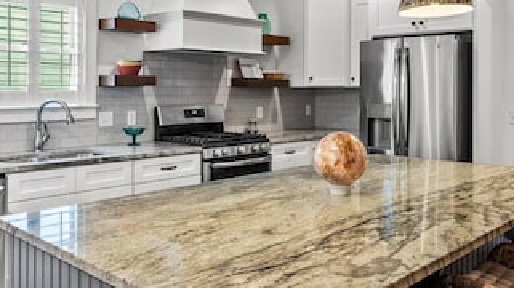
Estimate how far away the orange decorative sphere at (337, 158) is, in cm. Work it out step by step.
Opposite edges: (340, 131), (340, 194)
Physical span ≈ 25.8 cm
Apparent span = 194 - 131 = 63 px
Focal length ≈ 540 px
Depth = focal length × physical span / apparent span = 540 × 25.8 / 63 = 221.1 cm
